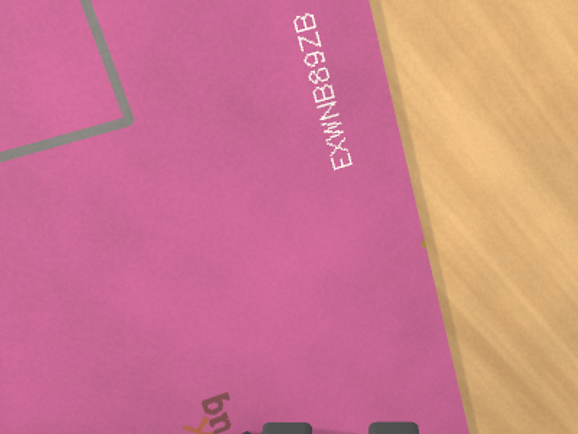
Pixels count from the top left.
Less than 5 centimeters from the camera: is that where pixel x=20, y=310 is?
nope

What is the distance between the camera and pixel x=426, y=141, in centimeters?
13.5

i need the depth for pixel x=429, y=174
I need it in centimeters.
13.7

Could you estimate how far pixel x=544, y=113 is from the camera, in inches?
5.4

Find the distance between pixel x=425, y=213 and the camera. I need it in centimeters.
13.9

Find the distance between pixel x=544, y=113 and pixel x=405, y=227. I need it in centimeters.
4.4

